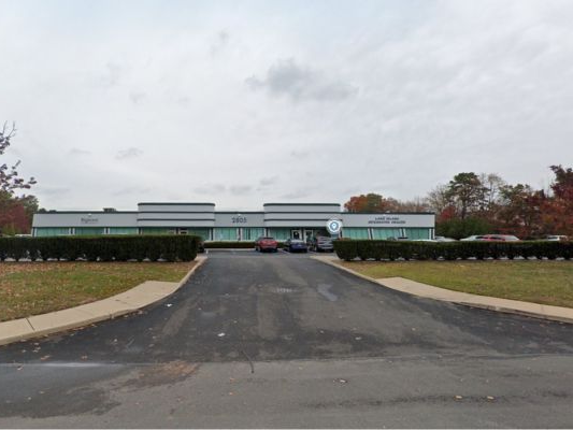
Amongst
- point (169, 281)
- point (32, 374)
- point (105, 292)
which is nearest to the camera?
point (32, 374)

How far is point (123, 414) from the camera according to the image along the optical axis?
3888 millimetres

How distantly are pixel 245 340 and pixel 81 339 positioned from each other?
285 centimetres

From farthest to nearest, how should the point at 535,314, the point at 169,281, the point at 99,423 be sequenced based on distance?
the point at 169,281, the point at 535,314, the point at 99,423

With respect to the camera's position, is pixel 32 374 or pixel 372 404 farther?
pixel 32 374

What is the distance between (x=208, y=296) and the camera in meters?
11.1

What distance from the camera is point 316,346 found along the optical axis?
648 centimetres

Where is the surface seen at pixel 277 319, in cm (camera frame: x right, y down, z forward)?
(-19, 222, 835)

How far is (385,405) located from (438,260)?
19.4m

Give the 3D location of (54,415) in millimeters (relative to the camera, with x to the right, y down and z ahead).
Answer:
(-2292, 1980, 3849)

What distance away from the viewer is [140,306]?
30.5ft

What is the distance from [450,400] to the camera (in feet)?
14.1

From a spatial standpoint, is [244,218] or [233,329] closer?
[233,329]

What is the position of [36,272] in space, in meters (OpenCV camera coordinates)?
(-9.20, 2.12, 14.30)

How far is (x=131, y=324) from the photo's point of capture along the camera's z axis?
311 inches

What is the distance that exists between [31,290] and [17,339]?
455 cm

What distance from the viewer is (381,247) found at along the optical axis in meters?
21.2

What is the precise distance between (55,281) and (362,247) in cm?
1441

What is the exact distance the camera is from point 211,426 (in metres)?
3.63

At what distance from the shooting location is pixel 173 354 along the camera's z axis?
6.04 metres

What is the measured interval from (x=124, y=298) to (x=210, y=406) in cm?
691

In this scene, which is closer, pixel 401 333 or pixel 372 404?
pixel 372 404

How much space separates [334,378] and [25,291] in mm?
9143
